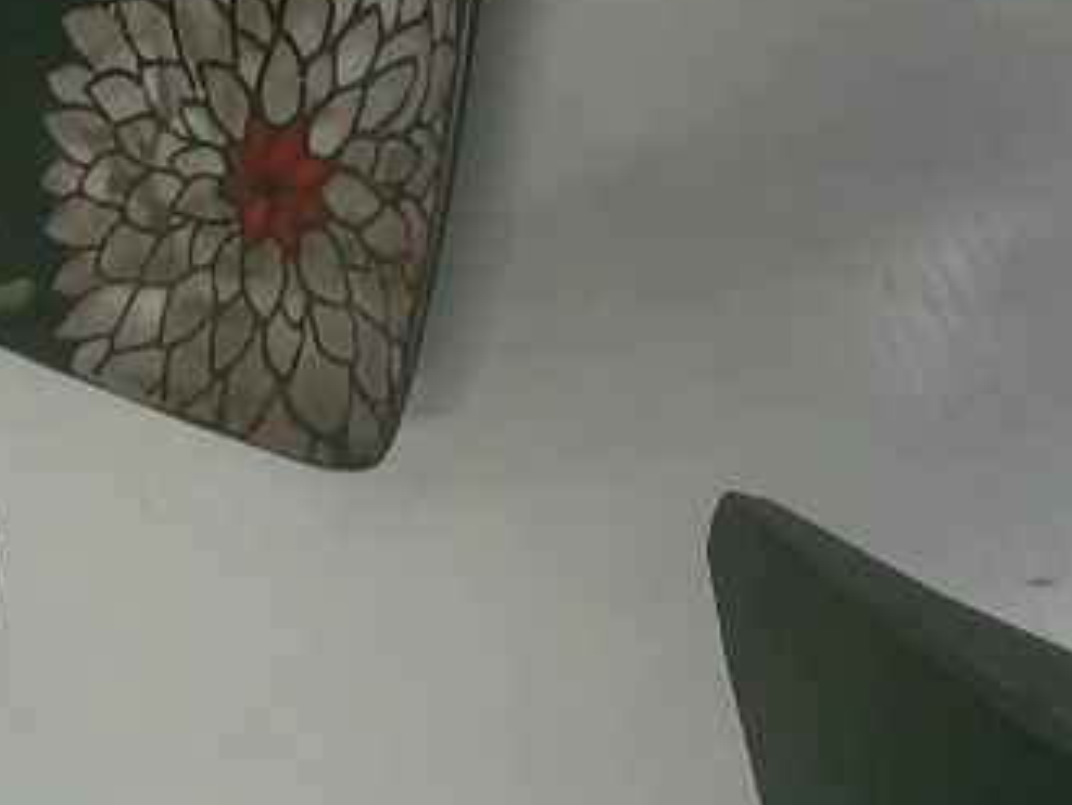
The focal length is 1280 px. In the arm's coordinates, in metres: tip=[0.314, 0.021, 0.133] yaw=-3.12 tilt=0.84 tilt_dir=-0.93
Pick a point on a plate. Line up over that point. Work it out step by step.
Plate: at (252, 174)
Going straight down, the gripper lands at: (680, 357)
Error right in the picture ≈ -0.096 m
Error up in the picture ≈ 0.032 m
Picture right, in the arm's axes = (cos(yaw), sin(yaw)) = (cos(-3.12), sin(-3.12)) = (-1.000, -0.022)
Picture up, in the arm's axes = (-sin(yaw), cos(yaw)) = (0.022, -1.000)
Move = error right * picture right + error up * picture up = -0.096 * (-1.000, -0.022) + 0.032 * (0.022, -1.000) = (0.097, -0.030) m
New position = tip + move = (0.314, 0.021) + (0.097, -0.030) = (0.411, -0.009) m
Distance to move = sqrt(0.097^2 + (-0.030)^2) = 0.102 m
Lined up before moving (within 0.02 m)? 0.102 >= 0.02, so no
